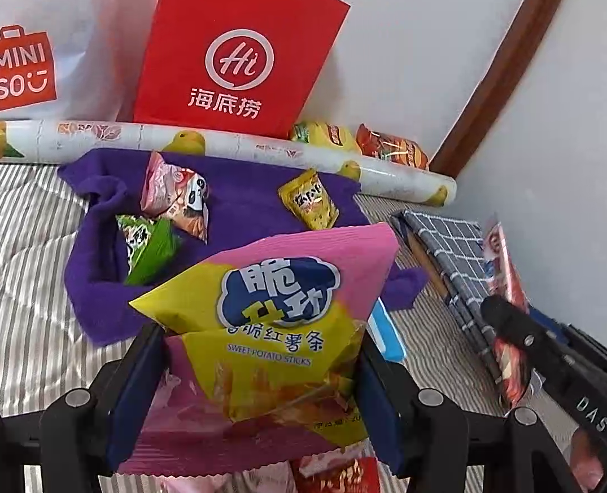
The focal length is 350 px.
Q: Tell me the distance from the viewpoint to the purple cloth tray at 243,199. (in centimetres) Round it. Don't use digits.
A: forty-three centimetres
Q: what is distance of the white plastic bag at 22,12 to the camera
(in centimetres) Round it. Don't use digits.
A: twenty centimetres
Q: What distance is there between the yellow packet at 310,199 and the white plastic bag at 22,12 (centimetres)? Round it. Don't use digits.
A: forty centimetres
Q: Is the pink panda snack at 174,199 or the green packet at 148,250 the nearer one?
A: the green packet
Q: Could you estimate how far the red paper bag at 237,35 is from the camera (centimetres)? Round it. Don't use digits.
A: thirty-five centimetres
Q: Q: distance between the purple cloth tray at 243,199 and the red paper bag at 237,35 (centimetres)? Round it. Don't use digits.
A: twenty centimetres
Q: Report the point-to-point distance between the spot at pixel 280,122 and the rolled lemon-print sheet at 201,148. (in centimetres) Round it. Don't use digits.
A: thirteen centimetres
